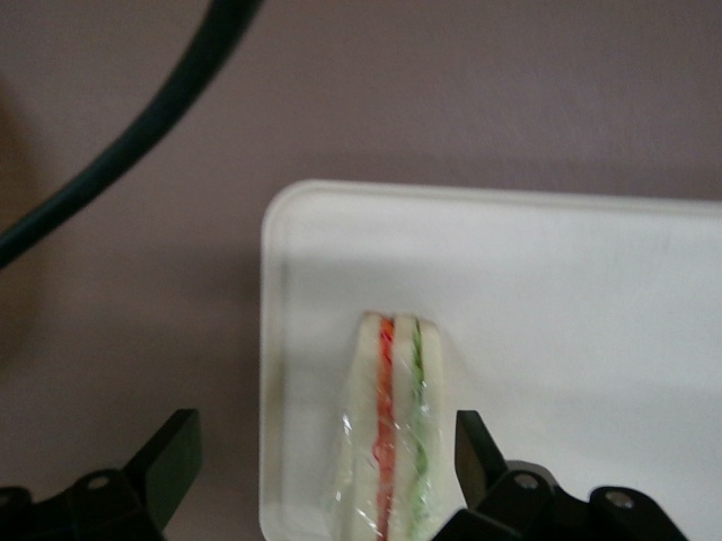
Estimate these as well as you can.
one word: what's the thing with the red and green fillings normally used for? Eating
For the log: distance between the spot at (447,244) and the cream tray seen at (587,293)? 0.086 meters
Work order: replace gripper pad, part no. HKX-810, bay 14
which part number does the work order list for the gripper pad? The gripper pad's part number is HKX-810.
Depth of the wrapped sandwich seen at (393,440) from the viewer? 0.240 meters
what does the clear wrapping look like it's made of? Thin clear plastic film
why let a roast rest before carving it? Resting lets the juices settle back into the meat so less runs out when it's cut.
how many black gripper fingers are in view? Two fingers
